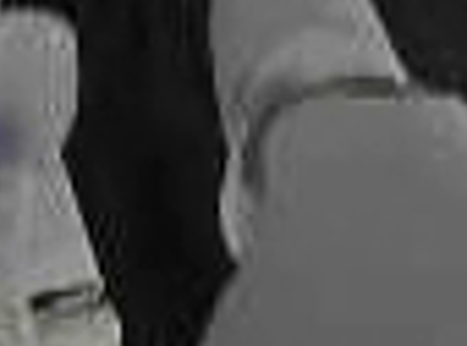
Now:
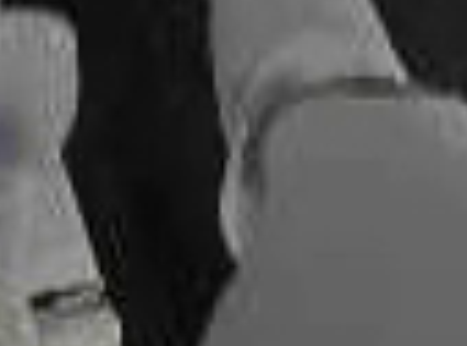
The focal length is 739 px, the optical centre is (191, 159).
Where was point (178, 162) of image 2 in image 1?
[176, 144]
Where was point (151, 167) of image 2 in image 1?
[148, 150]
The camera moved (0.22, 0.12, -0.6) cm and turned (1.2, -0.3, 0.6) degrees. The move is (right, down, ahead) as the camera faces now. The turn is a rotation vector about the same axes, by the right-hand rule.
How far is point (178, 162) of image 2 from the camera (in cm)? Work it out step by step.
Match in image 1: (176, 144)
Lens distortion: small
Corrected for the turn = (176, 144) rotated by (-1.2, 0.3, -0.6) degrees = (180, 160)
Parallax in x = 180 − 178 = 2 px, too small to triangulate
Depth ≈ 67.0 cm
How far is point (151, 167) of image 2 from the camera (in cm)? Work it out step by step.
Match in image 1: (148, 150)
Lens distortion: small
Corrected for the turn = (148, 150) rotated by (-1.2, 0.3, -0.6) degrees = (152, 166)
Parallax in x = 152 − 151 = 1 px, too small to triangulate
Depth ≈ 65.5 cm
